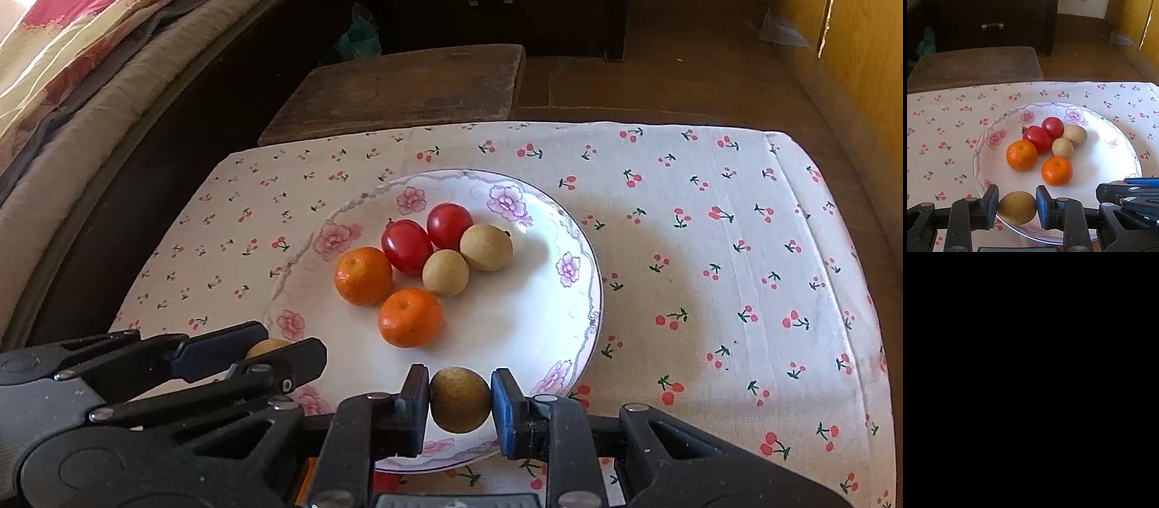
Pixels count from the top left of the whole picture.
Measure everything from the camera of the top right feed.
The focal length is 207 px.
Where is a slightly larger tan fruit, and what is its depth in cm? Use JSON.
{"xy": [1016, 207], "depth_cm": 13.7}
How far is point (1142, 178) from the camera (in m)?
0.156
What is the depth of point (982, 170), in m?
0.207
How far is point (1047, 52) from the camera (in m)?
0.914
